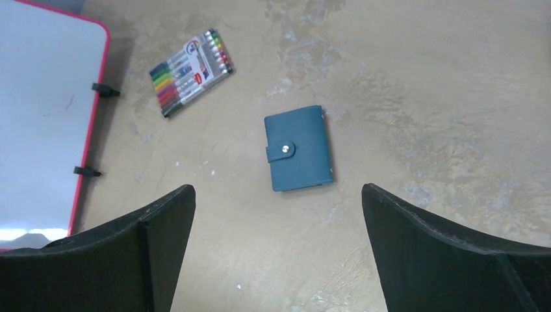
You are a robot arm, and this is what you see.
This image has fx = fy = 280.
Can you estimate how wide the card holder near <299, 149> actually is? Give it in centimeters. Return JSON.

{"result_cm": 8.0}

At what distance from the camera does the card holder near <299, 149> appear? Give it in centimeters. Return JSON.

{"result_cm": 36.2}

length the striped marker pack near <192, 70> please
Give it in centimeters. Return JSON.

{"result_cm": 14.1}

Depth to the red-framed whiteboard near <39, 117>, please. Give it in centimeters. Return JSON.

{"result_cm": 47.5}

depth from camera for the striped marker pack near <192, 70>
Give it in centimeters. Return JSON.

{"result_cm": 46.0}

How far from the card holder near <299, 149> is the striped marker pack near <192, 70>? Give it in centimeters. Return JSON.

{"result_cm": 23.6}

